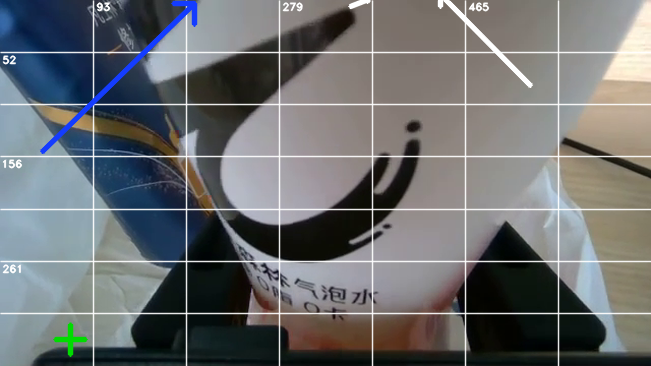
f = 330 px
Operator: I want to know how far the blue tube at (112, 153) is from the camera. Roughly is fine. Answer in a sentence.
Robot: It's 107 mm away.
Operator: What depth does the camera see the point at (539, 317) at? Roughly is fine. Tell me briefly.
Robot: Depth: 68 mm.
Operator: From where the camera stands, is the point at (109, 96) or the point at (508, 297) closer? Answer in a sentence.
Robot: Pretty sure it's the point at (508, 297).
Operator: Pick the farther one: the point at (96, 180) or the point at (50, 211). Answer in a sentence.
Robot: It's the point at (50, 211).
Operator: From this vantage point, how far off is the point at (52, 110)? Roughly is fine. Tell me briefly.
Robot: Roughly 94 mm.
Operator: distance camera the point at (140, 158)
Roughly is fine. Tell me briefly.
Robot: 113 mm from the camera.
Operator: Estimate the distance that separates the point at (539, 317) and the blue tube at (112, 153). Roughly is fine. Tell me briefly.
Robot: Somewhere around 124 mm.
